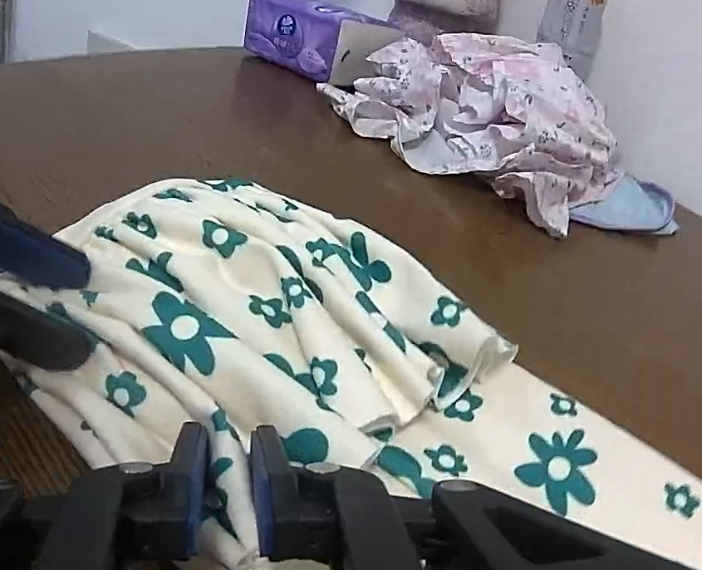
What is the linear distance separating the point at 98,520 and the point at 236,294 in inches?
4.58

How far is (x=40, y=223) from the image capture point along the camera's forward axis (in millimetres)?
259

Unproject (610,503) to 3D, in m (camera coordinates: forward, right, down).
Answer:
(0.186, 0.089, 0.070)

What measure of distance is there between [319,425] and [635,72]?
24.22 inches

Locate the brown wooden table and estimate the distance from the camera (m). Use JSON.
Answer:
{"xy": [149, 107], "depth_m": 0.425}

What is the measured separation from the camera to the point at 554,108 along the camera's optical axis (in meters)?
0.43

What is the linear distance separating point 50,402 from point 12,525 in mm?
99

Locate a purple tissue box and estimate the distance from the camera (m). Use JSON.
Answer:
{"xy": [299, 34], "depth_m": 0.568}

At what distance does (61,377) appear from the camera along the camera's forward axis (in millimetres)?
164

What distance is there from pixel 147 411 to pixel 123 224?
73 millimetres

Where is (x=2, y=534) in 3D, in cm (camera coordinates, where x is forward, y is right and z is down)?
(7.2, -4.7, 3.5)

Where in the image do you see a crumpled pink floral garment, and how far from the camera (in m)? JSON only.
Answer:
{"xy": [498, 107], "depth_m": 0.443}

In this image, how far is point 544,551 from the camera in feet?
0.26

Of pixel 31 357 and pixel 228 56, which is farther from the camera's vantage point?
pixel 228 56

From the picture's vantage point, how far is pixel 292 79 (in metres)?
0.57

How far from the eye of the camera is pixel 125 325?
17.1 cm

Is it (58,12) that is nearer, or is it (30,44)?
(58,12)

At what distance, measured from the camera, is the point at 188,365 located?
16.6 centimetres

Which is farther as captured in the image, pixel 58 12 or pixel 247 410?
pixel 58 12

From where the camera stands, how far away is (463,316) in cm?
20.3
